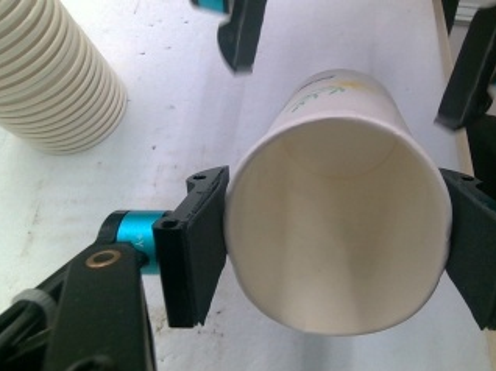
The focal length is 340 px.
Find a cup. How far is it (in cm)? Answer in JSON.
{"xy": [337, 222], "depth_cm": 13.4}
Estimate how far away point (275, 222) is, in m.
0.119
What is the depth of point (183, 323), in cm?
7.9
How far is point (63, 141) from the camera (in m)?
0.210
